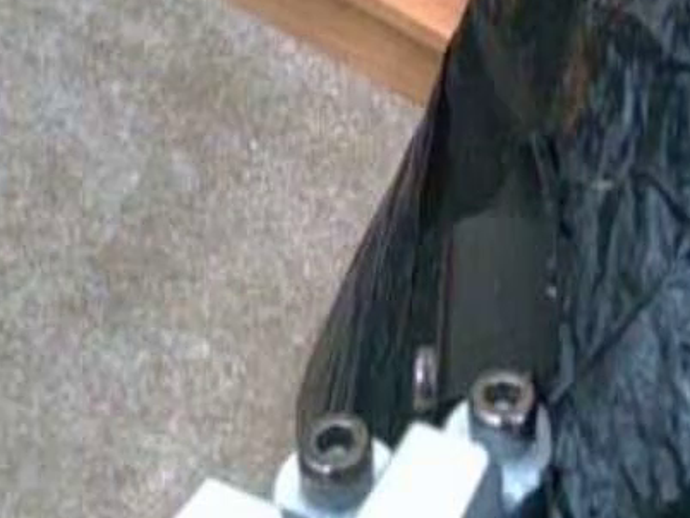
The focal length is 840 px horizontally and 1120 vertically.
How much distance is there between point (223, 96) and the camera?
593 mm

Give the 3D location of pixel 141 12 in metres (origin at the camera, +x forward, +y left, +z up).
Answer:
(0.604, 0.136, 0.128)

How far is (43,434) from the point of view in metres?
0.468

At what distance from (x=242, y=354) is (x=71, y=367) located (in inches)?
3.59

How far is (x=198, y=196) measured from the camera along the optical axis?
55.4 centimetres

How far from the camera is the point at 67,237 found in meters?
0.518

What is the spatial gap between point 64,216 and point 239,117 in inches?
4.88

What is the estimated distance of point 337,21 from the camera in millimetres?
615

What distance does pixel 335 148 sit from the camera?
1.972 feet

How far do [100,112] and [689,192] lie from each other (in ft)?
1.701

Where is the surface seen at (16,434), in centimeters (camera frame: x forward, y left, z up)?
(46.4, 16.3, -6.6)

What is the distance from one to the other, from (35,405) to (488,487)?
0.430 metres

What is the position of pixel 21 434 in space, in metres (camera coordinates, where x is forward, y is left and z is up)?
(0.465, 0.161, -0.066)

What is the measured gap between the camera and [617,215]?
8.6cm

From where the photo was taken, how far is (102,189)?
53.9 centimetres

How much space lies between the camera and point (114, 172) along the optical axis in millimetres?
545

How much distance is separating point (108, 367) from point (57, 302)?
41mm
